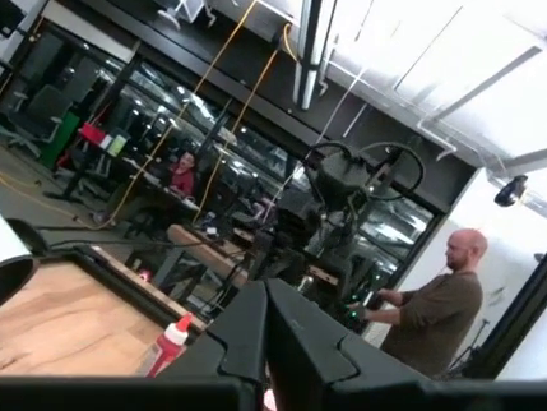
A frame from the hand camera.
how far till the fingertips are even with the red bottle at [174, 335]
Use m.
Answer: Approx. 0.348 m.
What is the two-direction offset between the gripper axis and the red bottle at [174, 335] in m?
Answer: 0.082 m left, 0.248 m down.
